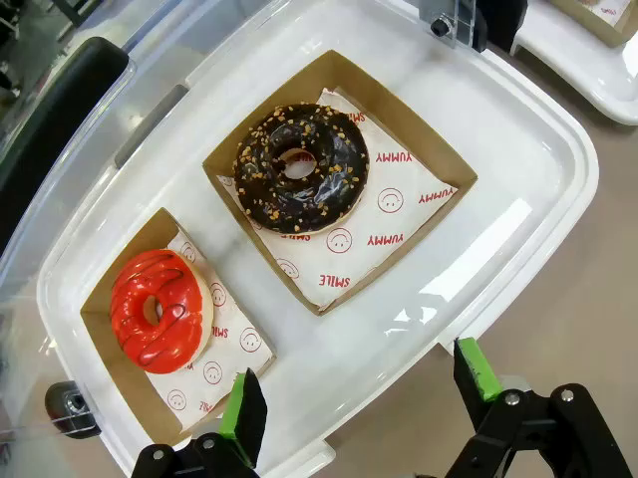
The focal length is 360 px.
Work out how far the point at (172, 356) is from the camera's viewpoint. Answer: 236 millimetres
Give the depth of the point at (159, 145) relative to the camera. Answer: 291 millimetres
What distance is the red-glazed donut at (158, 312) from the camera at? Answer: 249 millimetres
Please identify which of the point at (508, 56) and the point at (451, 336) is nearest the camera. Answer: The point at (451, 336)
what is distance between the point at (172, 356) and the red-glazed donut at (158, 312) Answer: 36 millimetres
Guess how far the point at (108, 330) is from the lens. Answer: 264 millimetres
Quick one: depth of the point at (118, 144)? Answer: 294 millimetres
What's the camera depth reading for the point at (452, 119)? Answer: 238 millimetres
